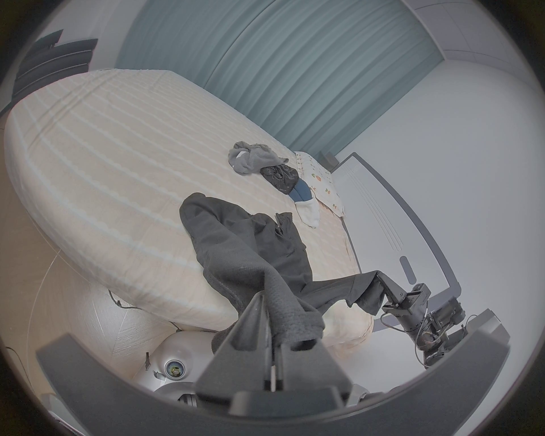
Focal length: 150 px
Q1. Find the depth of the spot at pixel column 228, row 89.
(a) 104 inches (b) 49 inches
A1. b

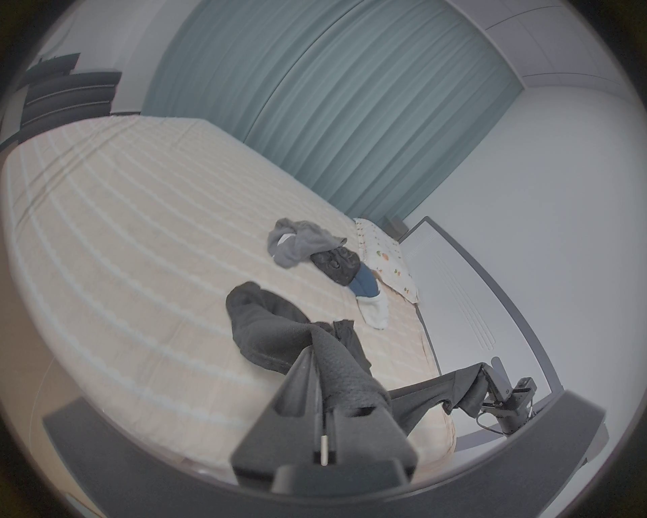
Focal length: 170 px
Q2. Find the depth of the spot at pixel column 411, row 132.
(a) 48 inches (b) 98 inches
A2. a

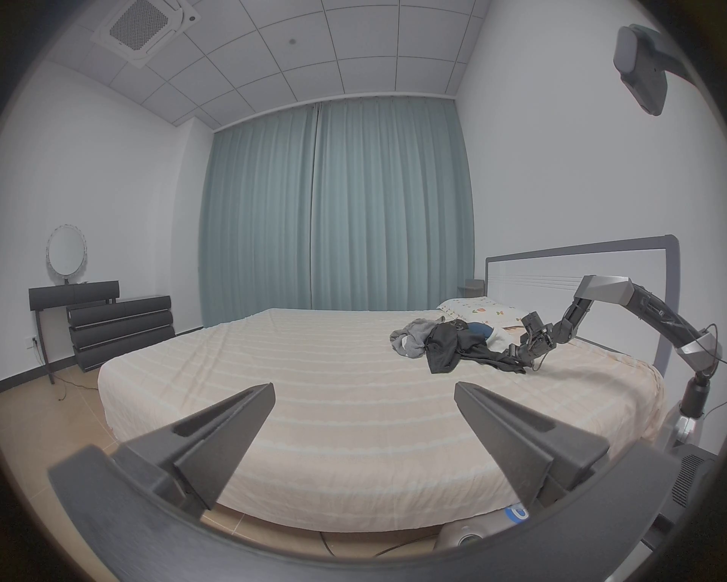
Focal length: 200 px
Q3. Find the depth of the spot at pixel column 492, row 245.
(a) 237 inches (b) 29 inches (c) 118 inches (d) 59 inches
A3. d

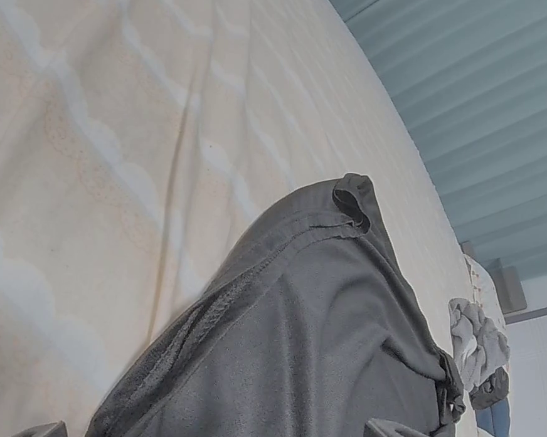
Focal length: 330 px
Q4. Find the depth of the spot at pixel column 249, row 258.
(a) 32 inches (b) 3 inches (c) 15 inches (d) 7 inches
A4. d

